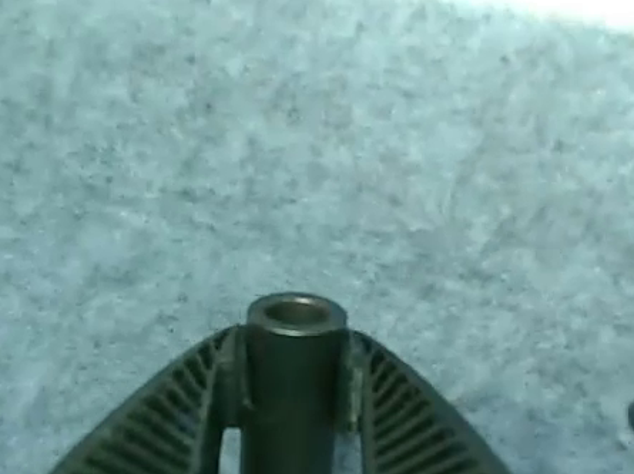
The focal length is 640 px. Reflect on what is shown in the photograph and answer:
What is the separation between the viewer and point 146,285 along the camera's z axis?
15.9cm

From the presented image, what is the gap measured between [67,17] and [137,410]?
10.0cm

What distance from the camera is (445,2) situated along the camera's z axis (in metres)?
0.134

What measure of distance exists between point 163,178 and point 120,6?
0.040 metres

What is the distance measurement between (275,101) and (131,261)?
0.175 ft

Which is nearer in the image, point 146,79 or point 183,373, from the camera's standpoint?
point 183,373

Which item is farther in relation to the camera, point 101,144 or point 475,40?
point 101,144

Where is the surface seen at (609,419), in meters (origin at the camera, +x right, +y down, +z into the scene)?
(0.065, 0.041, 0.143)

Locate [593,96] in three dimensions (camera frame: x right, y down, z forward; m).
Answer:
(0.057, -0.029, 0.131)

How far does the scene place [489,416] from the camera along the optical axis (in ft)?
0.486

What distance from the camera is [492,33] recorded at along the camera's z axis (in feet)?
0.436

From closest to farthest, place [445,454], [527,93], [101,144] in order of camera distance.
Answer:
[445,454] → [527,93] → [101,144]

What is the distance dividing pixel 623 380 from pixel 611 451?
0.017 m

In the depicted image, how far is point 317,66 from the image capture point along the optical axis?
0.141 m

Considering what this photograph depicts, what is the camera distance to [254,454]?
120 mm

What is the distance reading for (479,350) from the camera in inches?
5.74

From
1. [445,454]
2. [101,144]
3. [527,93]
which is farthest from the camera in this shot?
[101,144]

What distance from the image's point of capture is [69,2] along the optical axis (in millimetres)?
149

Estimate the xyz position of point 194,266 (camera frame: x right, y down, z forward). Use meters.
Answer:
(-0.030, 0.007, 0.156)

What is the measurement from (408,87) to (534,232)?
0.042 meters

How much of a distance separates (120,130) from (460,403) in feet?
0.336

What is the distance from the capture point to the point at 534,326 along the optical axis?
14.2 centimetres

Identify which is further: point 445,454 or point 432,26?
point 432,26
